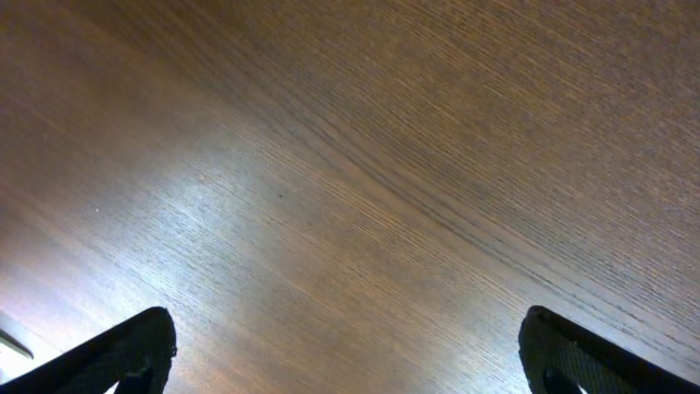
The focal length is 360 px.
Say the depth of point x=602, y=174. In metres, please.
about 0.189 m
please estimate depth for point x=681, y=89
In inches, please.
about 6.6 in
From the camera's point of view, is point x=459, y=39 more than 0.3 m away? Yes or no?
no
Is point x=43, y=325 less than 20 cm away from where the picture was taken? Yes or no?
no
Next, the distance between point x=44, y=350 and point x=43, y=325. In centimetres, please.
about 4.4 cm
